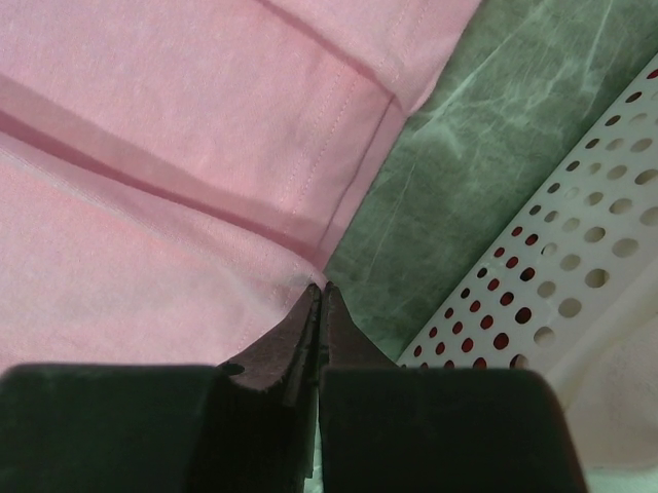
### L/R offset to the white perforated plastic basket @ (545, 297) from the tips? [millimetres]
Right by 74 millimetres.

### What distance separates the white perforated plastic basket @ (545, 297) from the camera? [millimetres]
132 millimetres.

